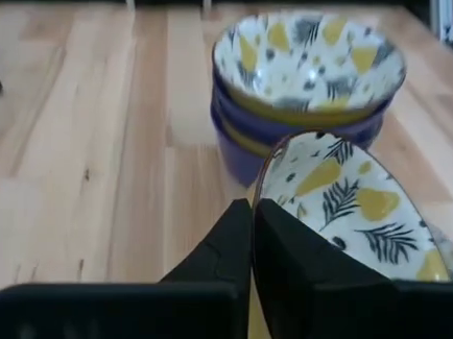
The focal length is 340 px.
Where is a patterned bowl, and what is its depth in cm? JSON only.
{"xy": [323, 178], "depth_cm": 16.2}
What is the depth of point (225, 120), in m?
0.22
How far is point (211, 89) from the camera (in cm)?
34.5
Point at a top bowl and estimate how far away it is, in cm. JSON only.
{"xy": [311, 69], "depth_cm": 26.6}
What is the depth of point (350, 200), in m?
0.17
